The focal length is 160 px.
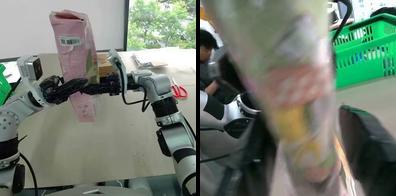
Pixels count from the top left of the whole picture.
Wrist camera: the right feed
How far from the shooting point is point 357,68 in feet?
1.69

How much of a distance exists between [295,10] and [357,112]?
5.3cm

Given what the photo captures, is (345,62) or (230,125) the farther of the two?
(345,62)

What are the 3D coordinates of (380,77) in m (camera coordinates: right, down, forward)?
(0.264, -0.066, 0.515)

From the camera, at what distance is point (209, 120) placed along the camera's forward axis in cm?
30.6

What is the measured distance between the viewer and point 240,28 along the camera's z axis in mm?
58

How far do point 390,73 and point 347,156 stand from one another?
1.686ft

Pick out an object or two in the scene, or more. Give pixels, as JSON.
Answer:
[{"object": "packet", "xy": [286, 102]}]

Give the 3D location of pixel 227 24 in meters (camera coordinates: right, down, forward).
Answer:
(-0.028, -0.029, 0.061)

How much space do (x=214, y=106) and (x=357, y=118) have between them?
0.31 m

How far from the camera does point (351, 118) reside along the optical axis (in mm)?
80

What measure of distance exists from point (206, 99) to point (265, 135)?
0.936 feet

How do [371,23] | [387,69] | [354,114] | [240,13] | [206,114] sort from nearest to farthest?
[240,13] < [354,114] < [206,114] < [387,69] < [371,23]

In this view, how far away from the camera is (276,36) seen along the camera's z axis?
58mm

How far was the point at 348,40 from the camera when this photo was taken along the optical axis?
0.74 meters

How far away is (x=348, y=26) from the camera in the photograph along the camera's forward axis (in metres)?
0.72

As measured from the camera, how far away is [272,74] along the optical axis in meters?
0.07

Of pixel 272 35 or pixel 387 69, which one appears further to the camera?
pixel 387 69
